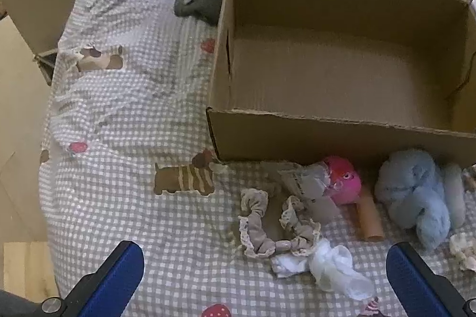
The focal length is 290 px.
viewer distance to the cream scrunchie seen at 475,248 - 19.7 centimeters
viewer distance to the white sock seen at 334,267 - 18.4 centimeters
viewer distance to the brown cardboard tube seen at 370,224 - 23.4 centimeters
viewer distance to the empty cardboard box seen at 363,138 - 20.7 centimeters
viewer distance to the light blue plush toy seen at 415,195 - 22.1 centimeters
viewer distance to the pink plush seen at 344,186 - 22.2 centimeters
